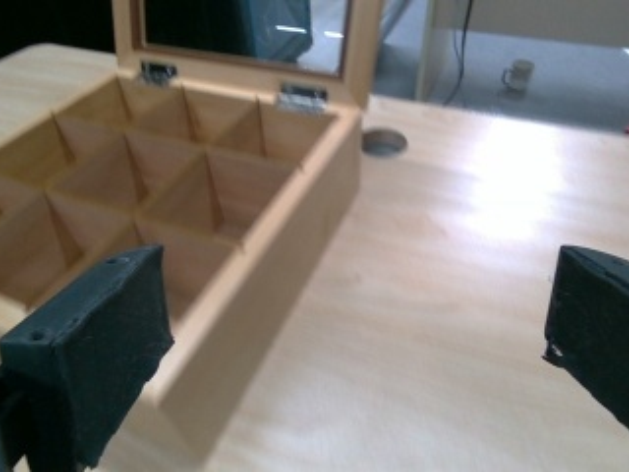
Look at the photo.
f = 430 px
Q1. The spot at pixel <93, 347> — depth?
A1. Around 65 millimeters.

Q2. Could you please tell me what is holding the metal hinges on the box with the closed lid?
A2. The box's lid is actually open.

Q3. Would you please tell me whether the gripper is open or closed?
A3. The gripper is open, with its two dark fingers spread wide apart.

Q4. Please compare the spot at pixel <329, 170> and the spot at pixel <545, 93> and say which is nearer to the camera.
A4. the spot at pixel <329, 170>

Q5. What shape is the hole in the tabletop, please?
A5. The hole in the tabletop is round.

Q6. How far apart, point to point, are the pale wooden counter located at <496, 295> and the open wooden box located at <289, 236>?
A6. 139 millimeters

